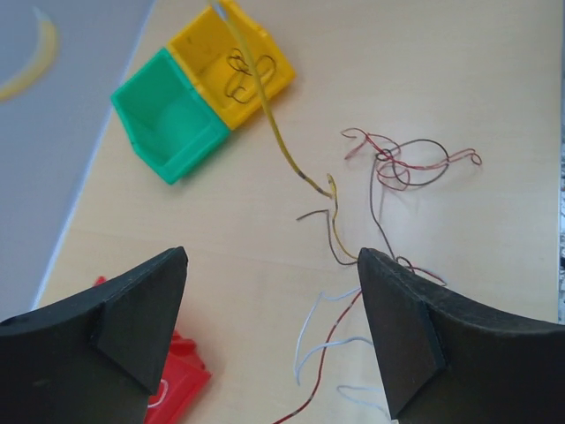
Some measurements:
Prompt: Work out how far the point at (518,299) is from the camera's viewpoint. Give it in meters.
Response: 0.318 m

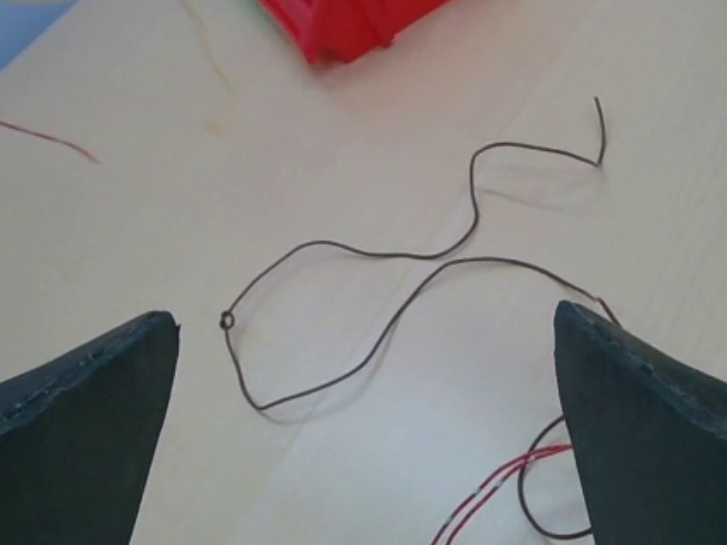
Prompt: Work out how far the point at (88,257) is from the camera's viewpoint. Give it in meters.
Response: 0.447 m

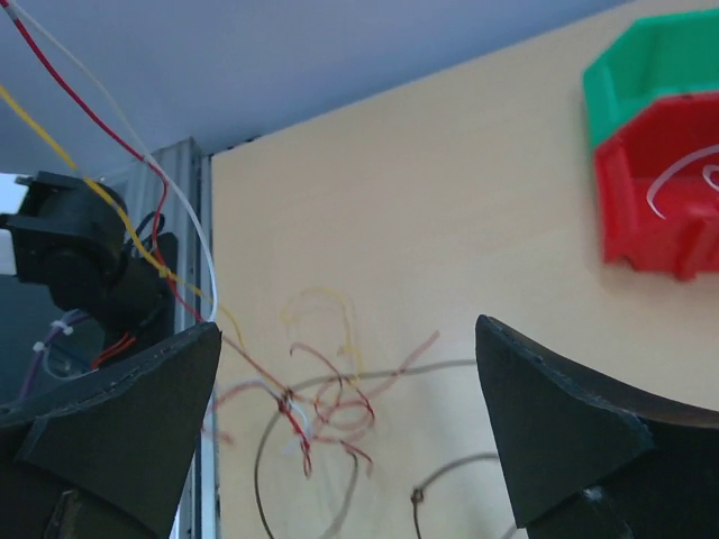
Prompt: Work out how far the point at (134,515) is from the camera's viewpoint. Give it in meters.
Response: 0.093 m

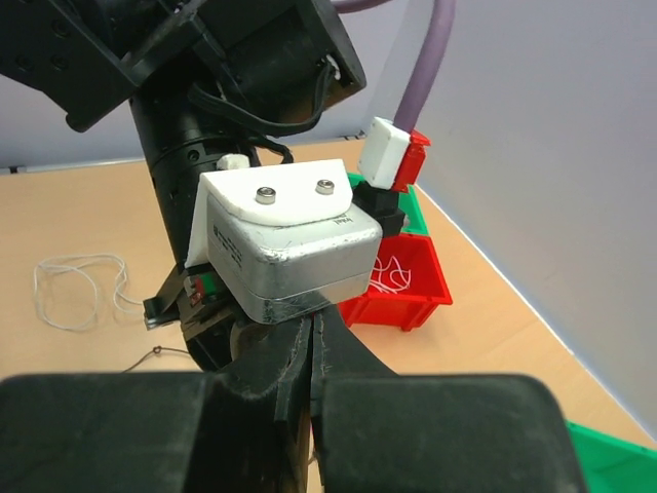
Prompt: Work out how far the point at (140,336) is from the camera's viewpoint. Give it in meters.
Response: 0.455 m

